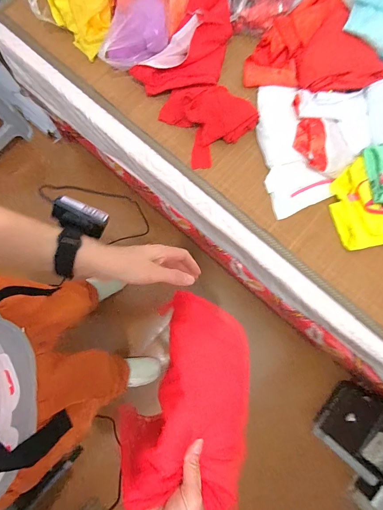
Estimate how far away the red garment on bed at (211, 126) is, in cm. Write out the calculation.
Opposite edges: (190, 164), (255, 107)
Physical size ≈ 23.5 cm
Size in the image = sqrt((255 - 190)^2 + (164 - 107)^2) = 86 px
Focal length ≈ 300 px
Distance from the camera = focal length * physical size / size in the image = 300 * 23.5 / 86 = 82.0 cm
